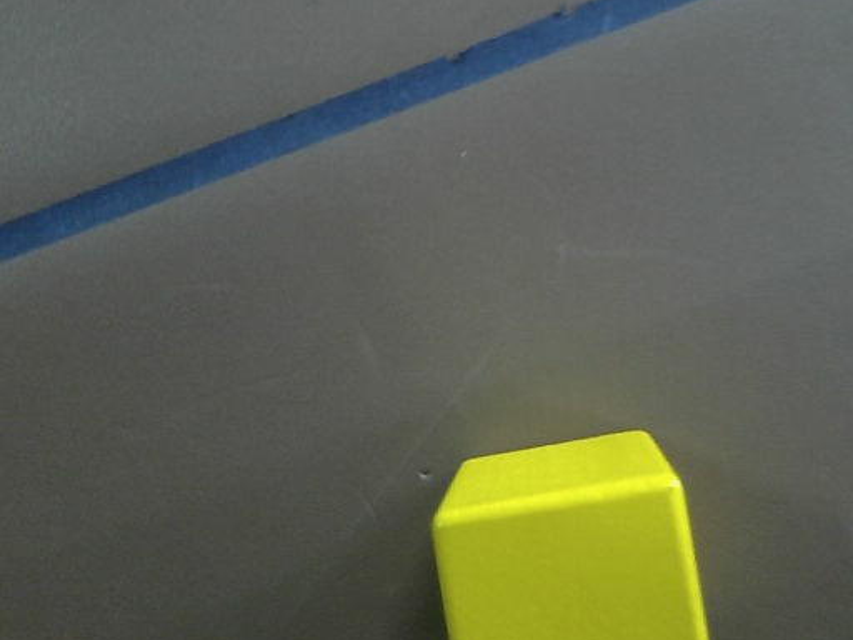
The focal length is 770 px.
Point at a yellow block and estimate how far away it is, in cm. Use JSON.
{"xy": [567, 552], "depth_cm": 15.0}
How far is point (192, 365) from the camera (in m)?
0.201
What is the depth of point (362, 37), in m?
0.204
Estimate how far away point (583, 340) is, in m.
0.199
